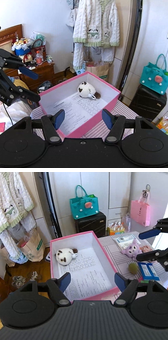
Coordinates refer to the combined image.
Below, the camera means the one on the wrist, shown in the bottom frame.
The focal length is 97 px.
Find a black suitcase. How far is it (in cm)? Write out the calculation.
Position in the image: (91, 223)
Opposite edges: (75, 229), (105, 223)
Apparent span = sqrt((105 - 75)^2 + (229 - 223)^2) = 31 px
Actual span ≈ 35.8 cm
Depth = focal length * actual span / apparent span = 97 * 35.8 / 31 = 112.0 cm
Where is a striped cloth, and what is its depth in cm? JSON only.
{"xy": [111, 254], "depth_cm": 48.4}
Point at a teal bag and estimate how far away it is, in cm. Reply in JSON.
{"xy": [84, 206], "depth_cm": 91.0}
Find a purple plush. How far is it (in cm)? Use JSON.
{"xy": [132, 249], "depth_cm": 44.5}
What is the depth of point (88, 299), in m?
0.247
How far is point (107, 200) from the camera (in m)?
1.123
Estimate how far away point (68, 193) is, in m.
0.902
